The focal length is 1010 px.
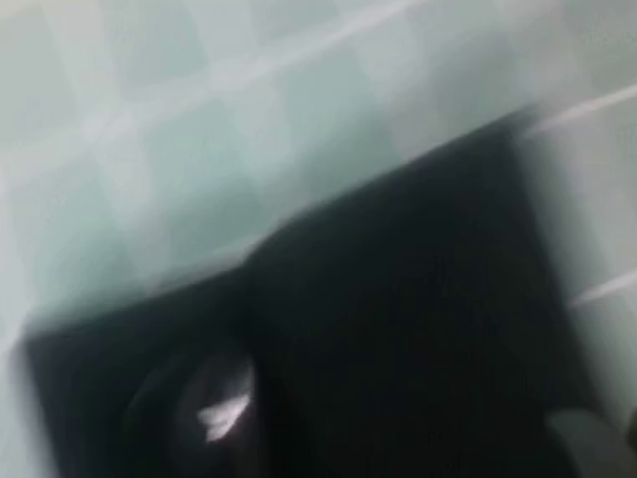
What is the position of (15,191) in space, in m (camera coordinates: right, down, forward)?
(-0.086, -0.014, 0.285)

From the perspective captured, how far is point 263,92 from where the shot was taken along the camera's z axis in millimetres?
294

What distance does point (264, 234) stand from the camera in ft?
0.936

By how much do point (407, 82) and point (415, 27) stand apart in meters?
0.017

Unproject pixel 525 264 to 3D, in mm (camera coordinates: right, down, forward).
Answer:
(56, 7, 283)

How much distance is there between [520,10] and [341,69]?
5.3 centimetres

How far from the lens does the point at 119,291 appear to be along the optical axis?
0.281m

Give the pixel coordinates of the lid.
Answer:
(408,383)

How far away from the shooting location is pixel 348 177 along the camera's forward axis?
0.289 metres

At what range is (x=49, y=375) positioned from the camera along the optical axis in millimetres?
271

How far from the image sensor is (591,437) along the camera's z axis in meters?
0.105

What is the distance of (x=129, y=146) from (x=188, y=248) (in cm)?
3.4

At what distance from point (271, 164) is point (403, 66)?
4.7 centimetres

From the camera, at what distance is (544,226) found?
11.31 inches

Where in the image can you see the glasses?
(216, 433)

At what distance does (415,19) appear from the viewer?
29.9 centimetres
